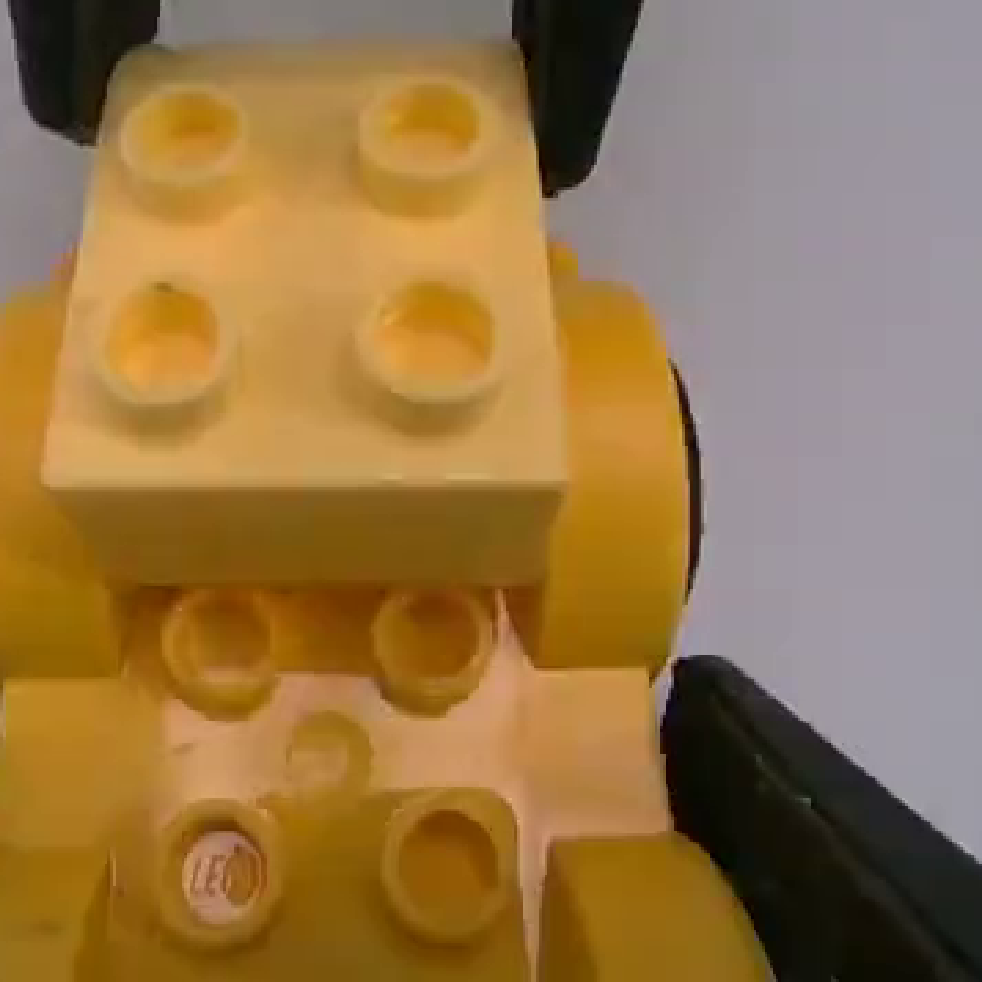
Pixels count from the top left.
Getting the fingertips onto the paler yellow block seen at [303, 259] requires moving 0.3cm to the left, 4.2cm up and 0.4cm forward.
